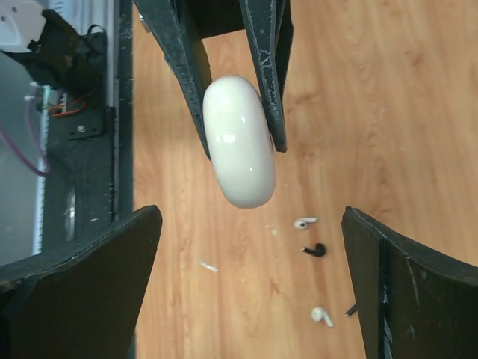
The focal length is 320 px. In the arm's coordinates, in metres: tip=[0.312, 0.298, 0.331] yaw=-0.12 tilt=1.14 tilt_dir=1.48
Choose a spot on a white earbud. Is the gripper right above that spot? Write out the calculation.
White earbud: at (318, 314)
Where the gripper would land: (248, 216)
Gap right in the image ~ 0.057 m
Gap up in the image ~ -0.086 m
Image right, in the arm's axes = (cos(yaw), sin(yaw)) = (cos(-0.12), sin(-0.12)) = (0.993, -0.120)
Image up, in the arm's axes = (-sin(yaw), cos(yaw)) = (0.120, 0.993)
Move = gap right * image right + gap up * image up = 0.057 * (0.993, -0.120) + (-0.086) * (0.120, 0.993) = (0.046, -0.092) m
Goal = tip + move = (0.312, 0.298) + (0.046, -0.092) = (0.358, 0.206) m
Length of the move = sqrt(0.046**2 + (-0.092)**2) = 0.103 m
Lined up (within 0.02 m)? 0.103 >= 0.02, so no
